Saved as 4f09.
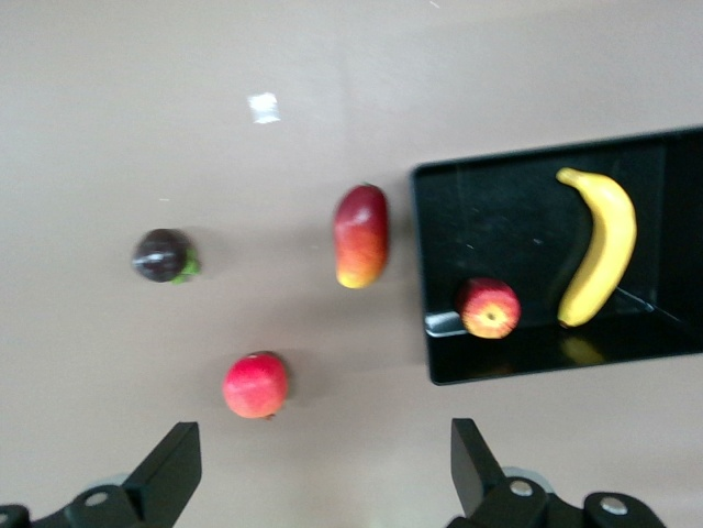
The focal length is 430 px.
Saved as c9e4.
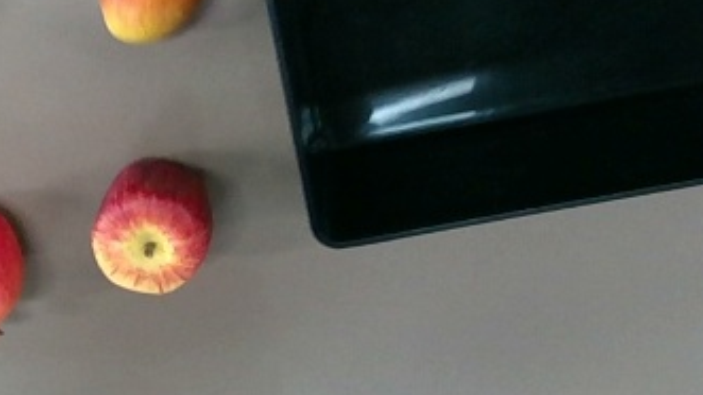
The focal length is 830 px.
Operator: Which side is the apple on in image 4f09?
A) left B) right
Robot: B) right
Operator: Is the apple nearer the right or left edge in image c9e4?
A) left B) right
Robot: A) left
